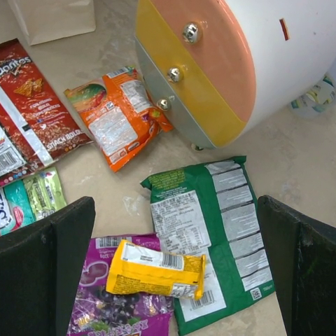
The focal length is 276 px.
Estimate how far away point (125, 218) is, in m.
0.432
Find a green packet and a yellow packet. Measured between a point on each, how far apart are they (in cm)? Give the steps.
Green packet: pixel (211, 224), depth ≈ 43.3 cm
Yellow packet: pixel (155, 269), depth ≈ 34.7 cm
Difference across the image ≈ 9.1 cm
Depth difference = 43.3 - 34.7 = 8.6 cm
Straight-line distance = sqrt(difference across the image^2 + depth difference^2) = sqrt(9.1^2 + 8.6^2) = 12.5 cm
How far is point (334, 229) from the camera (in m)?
0.096
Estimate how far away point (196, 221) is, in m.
0.428
